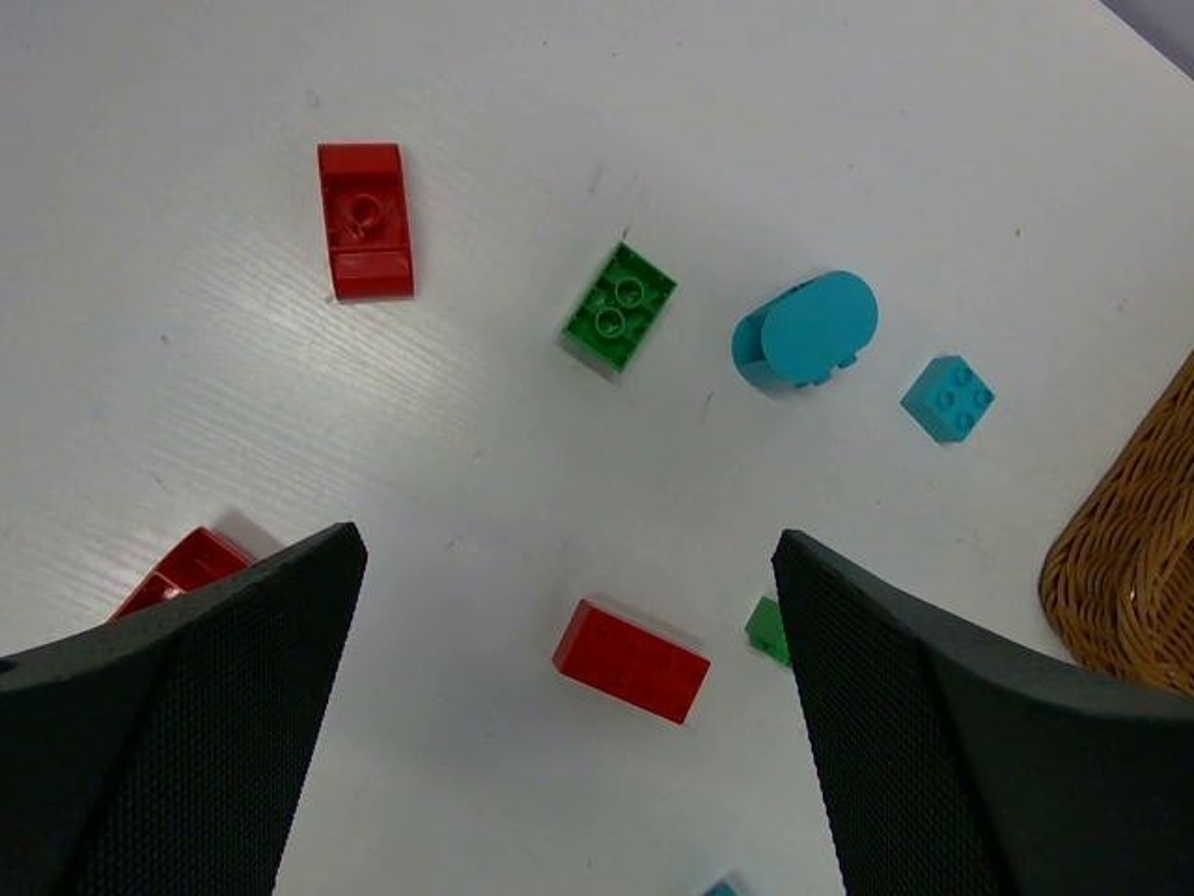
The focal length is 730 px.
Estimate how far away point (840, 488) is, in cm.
36.3
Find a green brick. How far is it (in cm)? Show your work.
Position in the image: (620, 307)
Opposite edges: (589, 353), (648, 264)
Size in the image = sqrt((648 - 589)**2 + (353 - 264)**2) = 107 px
Physical size ~ 4.8 cm
Distance from the camera = focal length * physical size / size in the image = 730 * 4.8 / 107 = 32.7 cm
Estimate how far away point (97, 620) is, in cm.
28.0
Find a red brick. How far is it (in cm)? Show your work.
Position in the image: (633, 661)
Opposite edges: (565, 631), (695, 696)
Size in the image = sqrt((695 - 565)**2 + (696 - 631)**2) = 145 px
Physical size ~ 6.6 cm
Distance from the camera = focal length * physical size / size in the image = 730 * 6.6 / 145 = 33.2 cm
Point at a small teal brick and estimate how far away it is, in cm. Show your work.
Position in the image: (950, 394)
Opposite edges: (921, 427), (975, 373)
Size in the image = sqrt((975 - 921)**2 + (427 - 373)**2) = 76 px
Physical size ~ 3.6 cm
Distance from the camera = focal length * physical size / size in the image = 730 * 3.6 / 76 = 34.6 cm
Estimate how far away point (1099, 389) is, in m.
0.404
